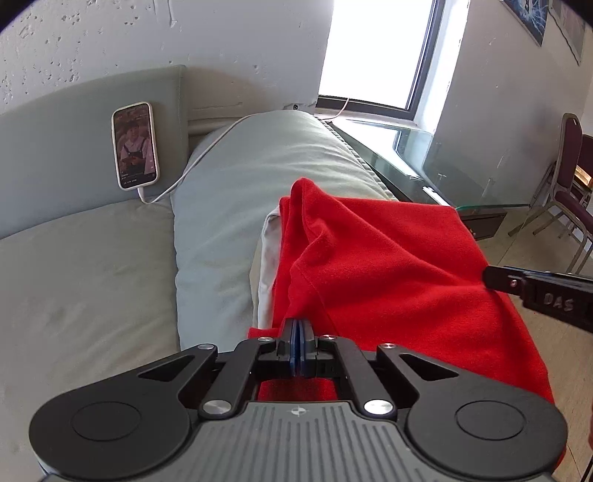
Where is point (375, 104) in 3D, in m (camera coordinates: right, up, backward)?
(0.268, 0.548, -0.842)

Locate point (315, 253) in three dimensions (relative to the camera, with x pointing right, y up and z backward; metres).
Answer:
(0.011, 0.003, -0.179)

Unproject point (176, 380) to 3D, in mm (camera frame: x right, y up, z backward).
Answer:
(-35, -35, -68)

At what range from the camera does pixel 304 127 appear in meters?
0.480

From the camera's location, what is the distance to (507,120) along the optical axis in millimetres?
921

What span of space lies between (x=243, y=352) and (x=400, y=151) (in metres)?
0.731

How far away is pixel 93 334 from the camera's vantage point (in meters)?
0.244

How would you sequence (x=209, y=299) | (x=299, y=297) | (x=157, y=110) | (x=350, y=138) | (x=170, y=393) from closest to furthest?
(x=170, y=393)
(x=299, y=297)
(x=209, y=299)
(x=157, y=110)
(x=350, y=138)

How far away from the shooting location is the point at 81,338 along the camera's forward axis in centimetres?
23.5

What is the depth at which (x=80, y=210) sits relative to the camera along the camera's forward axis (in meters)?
0.406

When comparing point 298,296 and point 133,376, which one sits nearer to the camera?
point 133,376

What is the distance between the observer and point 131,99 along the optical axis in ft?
1.251

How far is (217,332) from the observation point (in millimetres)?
243

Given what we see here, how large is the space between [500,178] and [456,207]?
1.111m

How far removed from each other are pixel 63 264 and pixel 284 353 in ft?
1.339

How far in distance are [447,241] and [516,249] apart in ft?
4.602

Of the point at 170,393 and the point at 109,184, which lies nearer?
the point at 170,393

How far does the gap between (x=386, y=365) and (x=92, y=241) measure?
450 mm

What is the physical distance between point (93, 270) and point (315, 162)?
358mm

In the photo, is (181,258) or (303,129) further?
(303,129)

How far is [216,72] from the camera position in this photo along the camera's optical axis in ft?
1.682

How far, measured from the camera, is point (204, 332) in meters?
0.251

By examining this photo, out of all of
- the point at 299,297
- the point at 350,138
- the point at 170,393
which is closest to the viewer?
the point at 170,393
